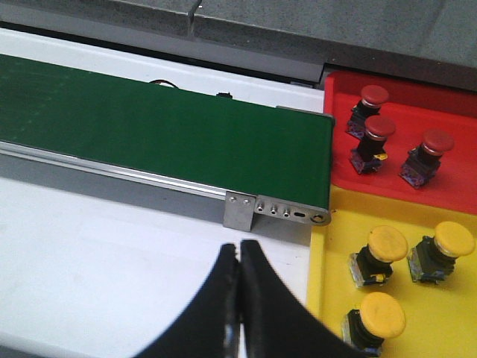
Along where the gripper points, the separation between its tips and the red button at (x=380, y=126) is 35.4 centimeters.
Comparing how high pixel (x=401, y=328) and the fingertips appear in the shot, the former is lower.
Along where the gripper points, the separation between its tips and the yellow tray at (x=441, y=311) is 21.8 centimeters.
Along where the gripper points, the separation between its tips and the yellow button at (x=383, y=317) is 14.8 centimeters.
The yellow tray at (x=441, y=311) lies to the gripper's right.
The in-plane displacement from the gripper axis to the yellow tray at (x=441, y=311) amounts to 21.2 centimeters to the right and 20.6 centimeters down.
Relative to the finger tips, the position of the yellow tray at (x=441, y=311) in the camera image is lower.
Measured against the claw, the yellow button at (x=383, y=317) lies right.
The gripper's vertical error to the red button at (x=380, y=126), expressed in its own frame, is 3.9 centimeters down.
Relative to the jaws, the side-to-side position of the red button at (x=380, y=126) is 17.5 centimeters to the right.
